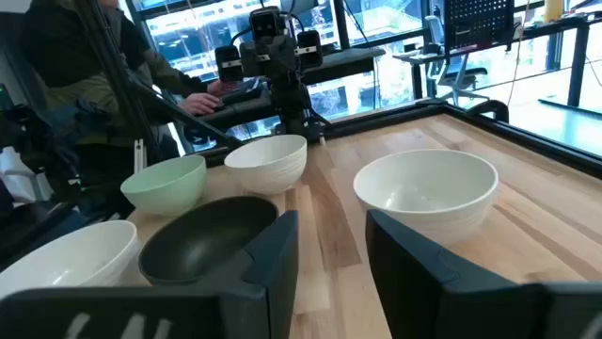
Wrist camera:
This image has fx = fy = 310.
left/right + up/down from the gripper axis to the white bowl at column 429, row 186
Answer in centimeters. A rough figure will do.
Right: 15 cm, down: 11 cm.
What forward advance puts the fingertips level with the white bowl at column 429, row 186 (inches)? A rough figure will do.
About 11 in.
